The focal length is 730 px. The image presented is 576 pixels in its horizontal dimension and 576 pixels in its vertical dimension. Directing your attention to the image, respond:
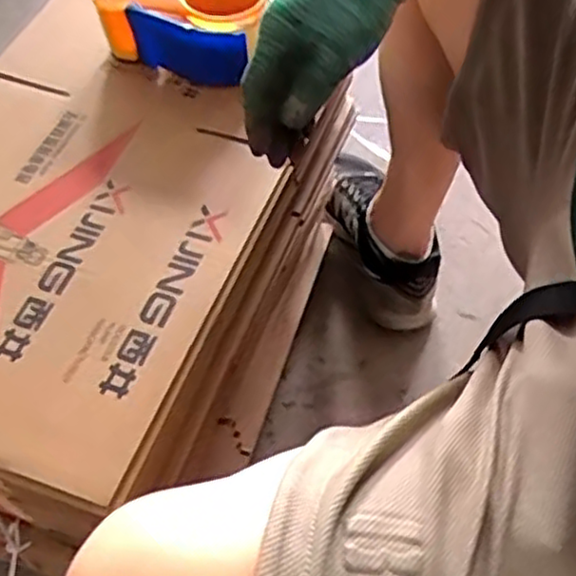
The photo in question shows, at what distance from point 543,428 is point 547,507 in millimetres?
37

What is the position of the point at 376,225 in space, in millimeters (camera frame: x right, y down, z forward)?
(105, -73, 862)

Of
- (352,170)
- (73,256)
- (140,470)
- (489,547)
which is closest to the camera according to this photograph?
(489,547)

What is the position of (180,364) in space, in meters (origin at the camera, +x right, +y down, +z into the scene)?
(-0.077, 0.055, 0.527)

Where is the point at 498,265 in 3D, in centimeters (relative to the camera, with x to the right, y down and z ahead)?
(30.8, -3.3, 106.1)

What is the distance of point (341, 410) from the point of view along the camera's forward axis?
2.833ft

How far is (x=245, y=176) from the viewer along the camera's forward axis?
0.633 m

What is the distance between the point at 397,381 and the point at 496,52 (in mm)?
423

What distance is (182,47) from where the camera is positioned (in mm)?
703

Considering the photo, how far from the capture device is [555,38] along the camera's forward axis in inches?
21.19

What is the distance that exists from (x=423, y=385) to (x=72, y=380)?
49.3 centimetres

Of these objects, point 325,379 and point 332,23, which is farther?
point 325,379

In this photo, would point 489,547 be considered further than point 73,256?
No

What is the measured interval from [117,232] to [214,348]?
0.128m

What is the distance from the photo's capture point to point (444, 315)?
0.906 meters

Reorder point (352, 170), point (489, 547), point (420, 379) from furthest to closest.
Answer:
point (352, 170) > point (420, 379) > point (489, 547)

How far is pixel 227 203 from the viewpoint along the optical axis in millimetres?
616

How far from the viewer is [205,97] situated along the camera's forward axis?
69.3 centimetres

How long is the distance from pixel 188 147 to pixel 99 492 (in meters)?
0.327

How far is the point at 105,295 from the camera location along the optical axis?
0.565m

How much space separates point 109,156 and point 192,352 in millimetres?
216

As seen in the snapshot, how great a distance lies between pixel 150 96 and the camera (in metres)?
0.692

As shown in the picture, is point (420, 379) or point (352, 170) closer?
point (420, 379)
